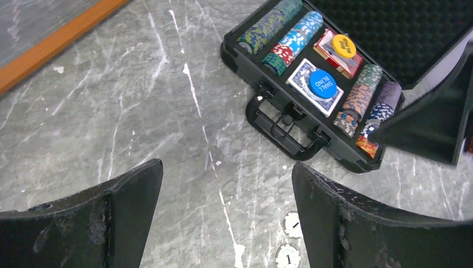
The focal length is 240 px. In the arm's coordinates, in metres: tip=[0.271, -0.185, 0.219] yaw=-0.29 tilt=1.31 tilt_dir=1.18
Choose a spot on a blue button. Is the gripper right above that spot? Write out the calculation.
Blue button: pixel (322, 85)
Going straight down, the gripper lands at: (179, 204)
Gap right in the picture ≈ 0.196 m
Gap up in the picture ≈ 0.184 m
Picture right, in the arm's axes = (cos(yaw), sin(yaw)) = (cos(-0.29), sin(-0.29)) = (0.958, -0.286)
Picture up, in the arm's axes = (-sin(yaw), cos(yaw)) = (0.286, 0.958)
Move = gap right * picture right + gap up * picture up = 0.196 * (0.958, -0.286) + 0.184 * (0.286, 0.958) = (0.240, 0.120) m
New position = tip + move = (0.271, -0.185) + (0.240, 0.120) = (0.511, -0.065) m
Length of the move = sqrt(0.240^2 + 0.120^2) = 0.268 m
Lined up (within 0.02 m)? 0.268 >= 0.02, so no
